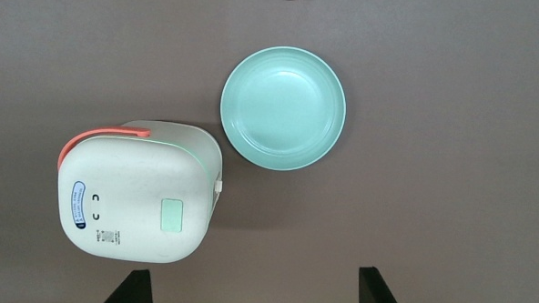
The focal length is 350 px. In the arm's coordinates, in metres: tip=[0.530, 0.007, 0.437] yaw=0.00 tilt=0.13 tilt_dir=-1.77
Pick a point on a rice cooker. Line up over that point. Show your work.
Rice cooker: pixel (136, 198)
Spot straight below the gripper: (282, 109)
Error right in the image ≈ -0.177 m
Error up in the image ≈ -0.078 m
Image right, in the arm's axes = (cos(yaw), sin(yaw)) = (cos(0.00), sin(0.00)) = (1.000, 0.000)
Image up, in the arm's axes = (-sin(yaw), cos(yaw)) = (0.000, 1.000)
Move = error right · image right + error up · image up = -0.177 · (1.000, 0.000) + (-0.078) · (0.000, 1.000) = (-0.177, -0.078) m
New position = tip + move = (0.530, 0.007) + (-0.177, -0.078) = (0.353, -0.071) m
Length of the move = √((-0.177)² + (-0.078)²) = 0.193 m
Lined up before moving (within 0.02 m)? 0.193 ≥ 0.02, so no
